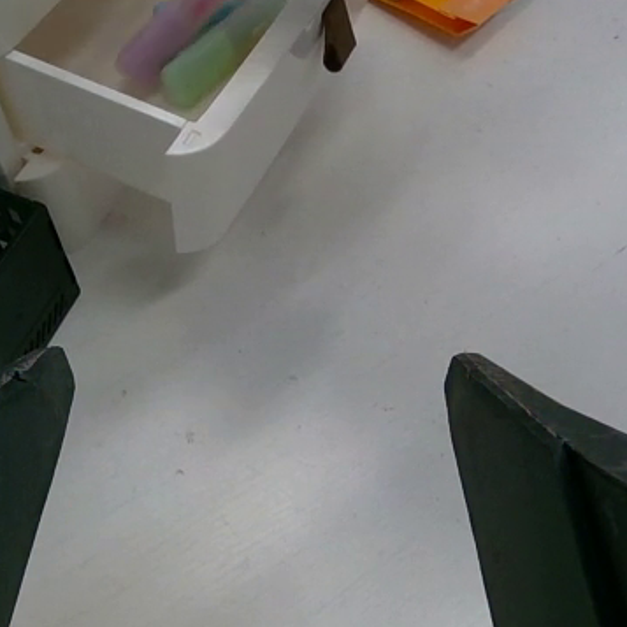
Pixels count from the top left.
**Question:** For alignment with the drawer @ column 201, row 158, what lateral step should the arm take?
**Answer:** Left: 2.8 centimeters

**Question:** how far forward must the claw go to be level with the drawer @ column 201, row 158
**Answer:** About 13.9 centimeters

